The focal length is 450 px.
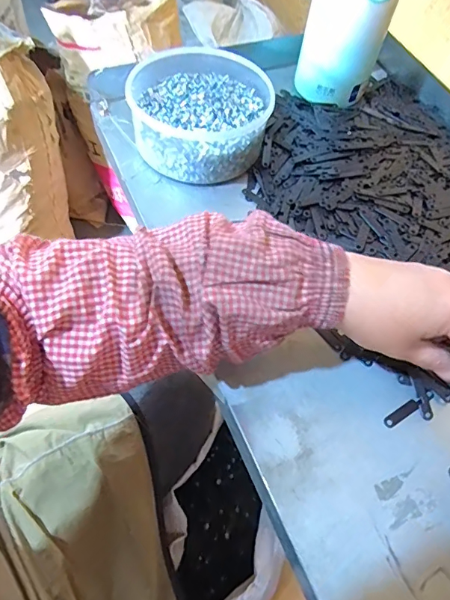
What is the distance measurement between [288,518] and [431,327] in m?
0.162

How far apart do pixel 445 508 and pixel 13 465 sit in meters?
0.418

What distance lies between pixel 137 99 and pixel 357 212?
0.259 meters

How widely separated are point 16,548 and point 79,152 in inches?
46.94

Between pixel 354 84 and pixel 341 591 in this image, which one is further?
pixel 354 84

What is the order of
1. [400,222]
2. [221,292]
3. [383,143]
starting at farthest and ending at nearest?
[383,143]
[400,222]
[221,292]

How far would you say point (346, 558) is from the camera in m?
0.298

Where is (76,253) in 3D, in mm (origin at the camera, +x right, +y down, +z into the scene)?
(-95, -29, 286)

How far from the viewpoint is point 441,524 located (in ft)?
1.023

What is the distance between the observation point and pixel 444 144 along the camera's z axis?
0.512 m

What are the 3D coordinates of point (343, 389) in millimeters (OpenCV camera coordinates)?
(96, 72, 361)

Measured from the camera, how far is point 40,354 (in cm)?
28.5

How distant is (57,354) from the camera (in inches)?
10.88

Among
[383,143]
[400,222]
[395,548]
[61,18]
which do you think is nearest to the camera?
[395,548]

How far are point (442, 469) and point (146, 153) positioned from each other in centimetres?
39.6

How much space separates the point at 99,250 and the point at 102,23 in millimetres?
990

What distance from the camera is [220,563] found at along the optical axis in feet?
2.110

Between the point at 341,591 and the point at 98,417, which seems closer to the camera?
the point at 341,591

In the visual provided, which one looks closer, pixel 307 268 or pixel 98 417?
pixel 307 268

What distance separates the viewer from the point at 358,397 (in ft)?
1.179

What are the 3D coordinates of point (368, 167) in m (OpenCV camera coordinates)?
(0.154, -0.142, 0.479)

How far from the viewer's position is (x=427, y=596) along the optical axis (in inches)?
11.39

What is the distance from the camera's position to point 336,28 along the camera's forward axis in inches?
19.71
